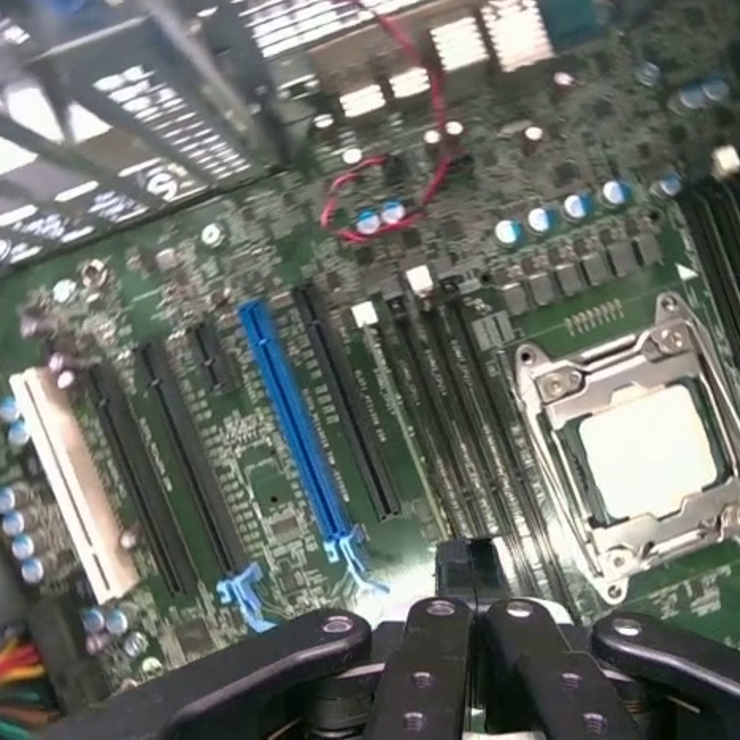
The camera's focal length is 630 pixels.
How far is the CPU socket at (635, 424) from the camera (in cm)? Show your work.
Actual size ≈ 8.4 cm
Opposite edges: (604, 343), (686, 553)
Size in the image = √((686 - 604)² + (553 - 343)²) = 225 px
Distance from the camera = focal length · actual size / size in the image = 630 · 8.4 / 225 = 23.5 cm
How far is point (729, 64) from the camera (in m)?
0.230
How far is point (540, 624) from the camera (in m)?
0.104
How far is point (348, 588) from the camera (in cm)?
23.4
